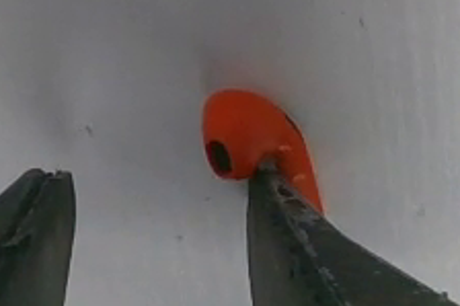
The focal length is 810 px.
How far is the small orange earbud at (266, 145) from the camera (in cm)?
14.2
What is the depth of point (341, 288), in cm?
8.8
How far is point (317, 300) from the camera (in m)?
0.09
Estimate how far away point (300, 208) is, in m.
0.12
